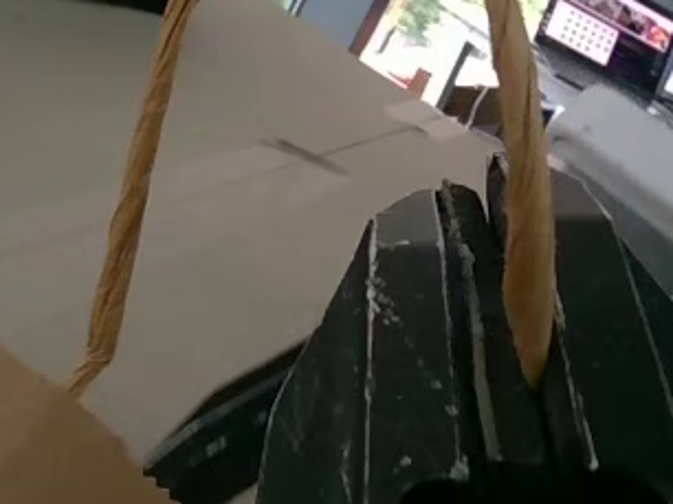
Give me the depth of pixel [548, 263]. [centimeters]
6.6 centimeters

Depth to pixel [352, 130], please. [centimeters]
64.0 centimeters

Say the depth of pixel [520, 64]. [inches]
2.6 inches

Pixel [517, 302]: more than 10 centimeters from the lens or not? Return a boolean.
false

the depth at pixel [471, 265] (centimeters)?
7.2 centimeters

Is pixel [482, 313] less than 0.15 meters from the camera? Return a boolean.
true

